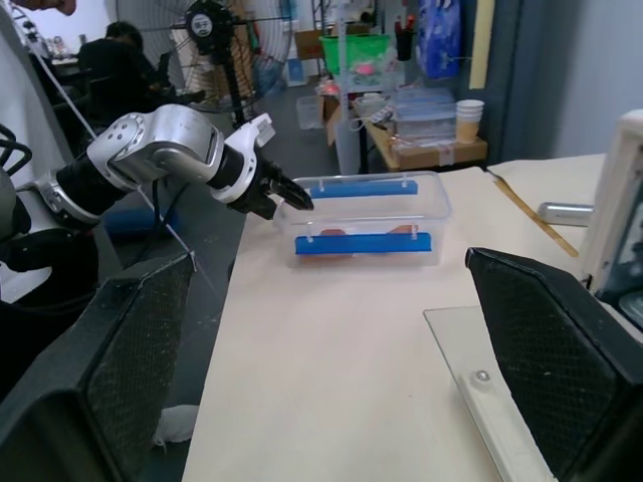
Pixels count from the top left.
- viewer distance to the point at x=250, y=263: 482 mm
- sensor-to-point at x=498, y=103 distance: 901 mm
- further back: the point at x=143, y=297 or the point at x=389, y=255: the point at x=389, y=255
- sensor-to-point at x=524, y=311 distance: 77 mm
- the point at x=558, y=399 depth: 67 mm
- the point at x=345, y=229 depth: 416 mm
